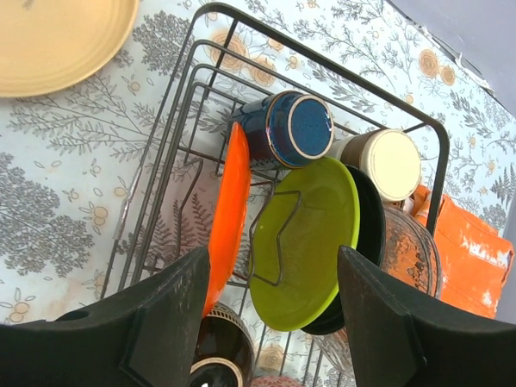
<question>Under 9 centimetres from my fingertips to the rack at (194,90)? Answer yes or no.</question>
<answer>no</answer>
<question>Estimate how much forward motion is left before the fingertips draw level with the red-orange plate at (230,211). Give it in centimeters. Just the number.</question>
<answer>5.0</answer>
<question>Looking at the image, how far left or right of the fingertips is the red-orange plate at (230,211) (centimeters)? Just the number. Positive means right.</question>
<answer>-2.6</answer>
<question>What's the depth of the green plate at (324,224) in this frame (centimeters)? Just the number.</question>
<answer>25.5</answer>
<question>Would lining up on the green plate at (324,224) mean heading right? Answer yes or no.</question>
<answer>yes</answer>
<question>Work out how far left or right the dark blue mug at (288,125) is from the claw. Give it in centimeters. Just the number. Use signs: + is right.</question>
<answer>1.0</answer>
